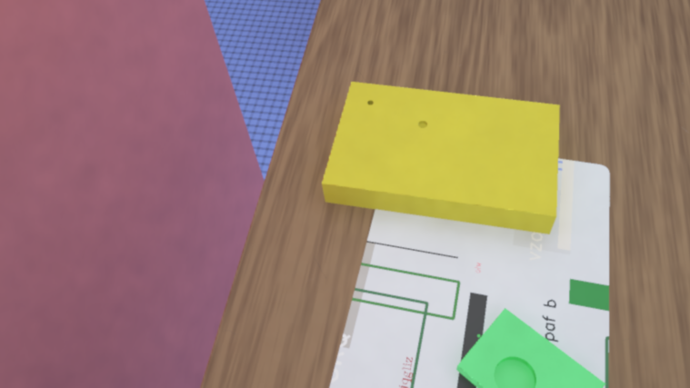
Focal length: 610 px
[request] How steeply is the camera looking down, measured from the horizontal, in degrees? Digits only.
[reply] 57
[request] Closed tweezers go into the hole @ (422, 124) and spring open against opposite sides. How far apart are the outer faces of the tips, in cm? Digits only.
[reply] 0.9
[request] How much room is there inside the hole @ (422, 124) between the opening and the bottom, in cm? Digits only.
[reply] 0.4
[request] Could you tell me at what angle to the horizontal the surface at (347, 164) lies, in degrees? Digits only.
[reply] 0
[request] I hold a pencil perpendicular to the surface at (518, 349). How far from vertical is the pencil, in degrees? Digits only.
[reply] 0
